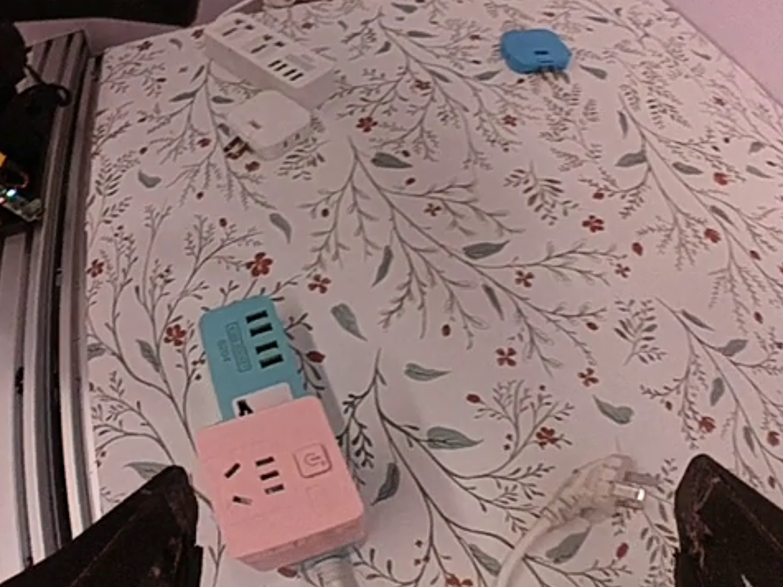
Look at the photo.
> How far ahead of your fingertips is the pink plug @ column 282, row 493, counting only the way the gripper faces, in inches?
2.9 in.
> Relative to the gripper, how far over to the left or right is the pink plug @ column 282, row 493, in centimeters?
Left by 5.9 cm.
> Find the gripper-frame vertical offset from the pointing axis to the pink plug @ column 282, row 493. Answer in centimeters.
Down by 10.0 cm.
